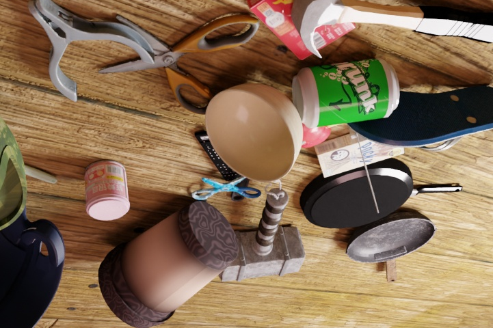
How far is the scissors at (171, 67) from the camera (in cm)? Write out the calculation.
Opposite edges: (118, 20), (259, 21)
Physical span across the view ≈ 19.0 cm
Span in pixels = √((259 − 118)² + (21 − 20)²) = 141 px
Focal length ≈ 630 px
Depth = focal length × physical span / span in pixels = 630 × 19.0 / 141 = 84.9 cm
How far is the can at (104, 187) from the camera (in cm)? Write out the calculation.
Opposite edges: (107, 160), (107, 221)
Physical span across the view ≈ 9.8 cm
Span in pixels = 221 − 160 = 61 px
Depth = focal length × physical span / span in pixels = 630 × 9.8 / 61 = 101.2 cm
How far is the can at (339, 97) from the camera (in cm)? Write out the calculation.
Opposite edges: (292, 99), (399, 85)
Physical span across the view ≈ 15.6 cm
Span in pixels = √((399 − 292)² + (99 − 85)²) = 108 px
Depth = focal length × physical span / span in pixels = 630 × 15.6 / 108 = 91.0 cm
